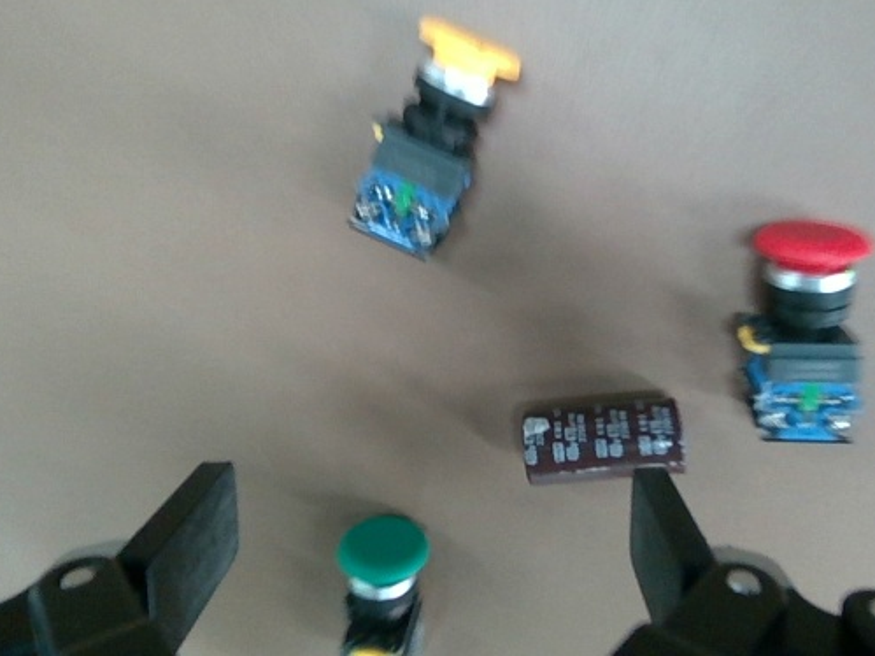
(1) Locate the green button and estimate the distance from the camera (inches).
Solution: (384,553), 11.1 inches
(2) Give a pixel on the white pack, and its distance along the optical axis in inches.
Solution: The camera can't see the white pack from here.
